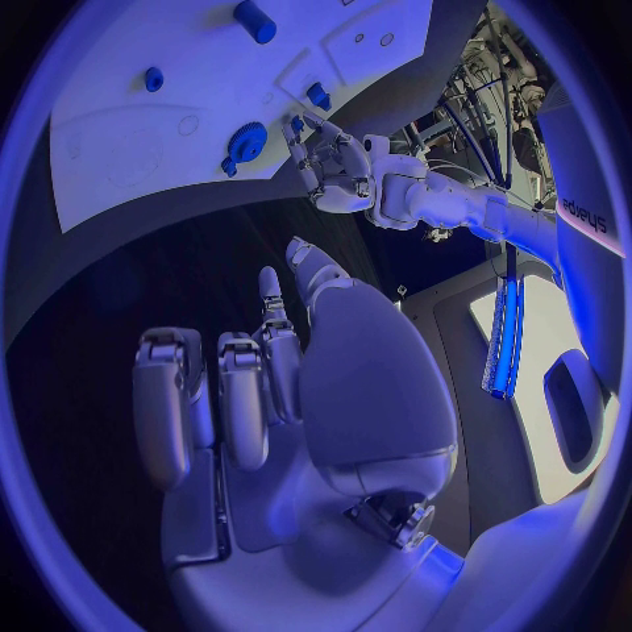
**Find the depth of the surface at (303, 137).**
11.1 inches

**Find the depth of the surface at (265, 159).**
11.2 inches

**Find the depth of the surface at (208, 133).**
5.7 inches

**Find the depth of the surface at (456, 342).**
71.9 inches

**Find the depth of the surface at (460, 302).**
79.1 inches

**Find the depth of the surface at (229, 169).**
8.6 inches

